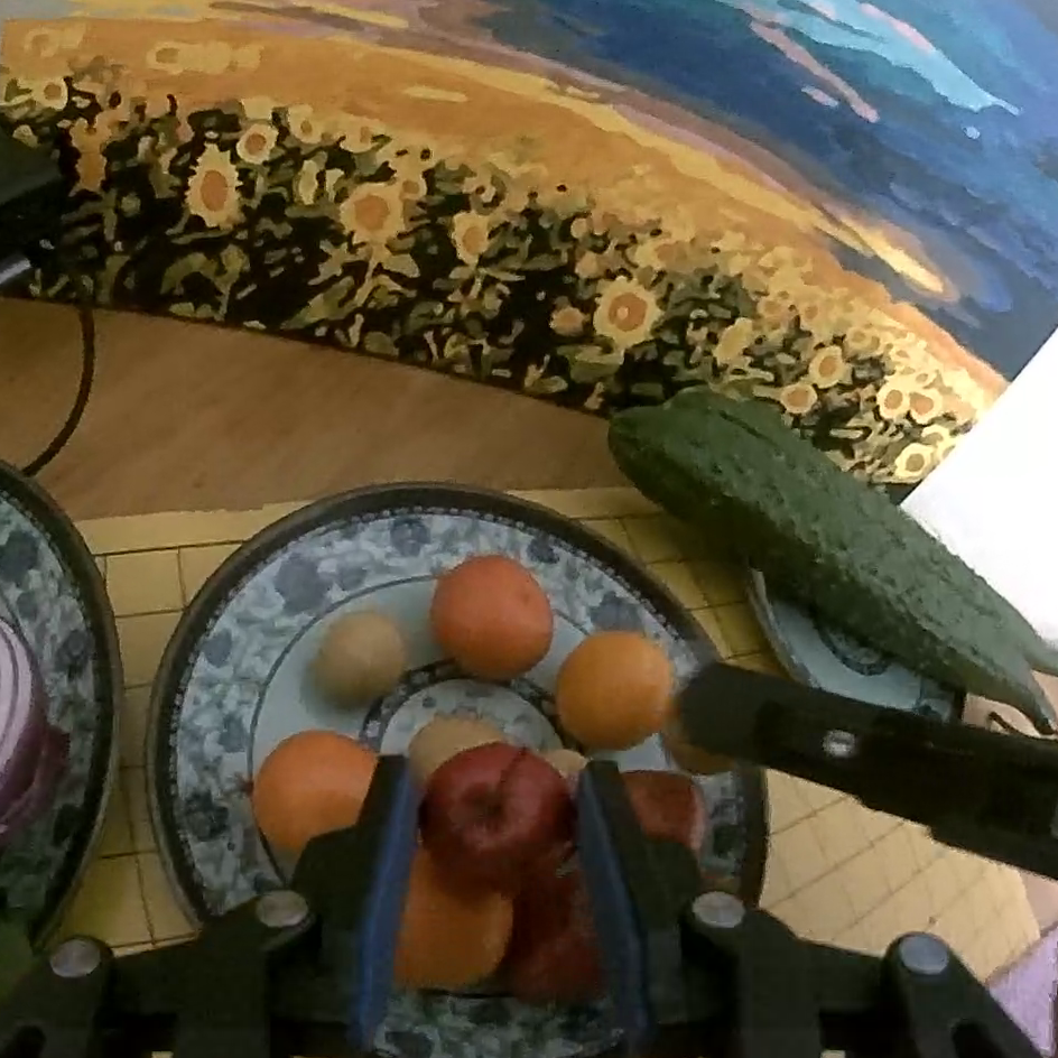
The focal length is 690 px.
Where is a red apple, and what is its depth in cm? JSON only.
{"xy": [497, 815], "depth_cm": 12.0}
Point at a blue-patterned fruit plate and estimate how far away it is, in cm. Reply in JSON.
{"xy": [235, 684], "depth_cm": 17.1}
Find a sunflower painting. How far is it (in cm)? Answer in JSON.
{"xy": [808, 127], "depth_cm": 19.2}
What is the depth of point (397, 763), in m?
0.118
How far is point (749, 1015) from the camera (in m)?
0.059
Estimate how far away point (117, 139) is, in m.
0.187
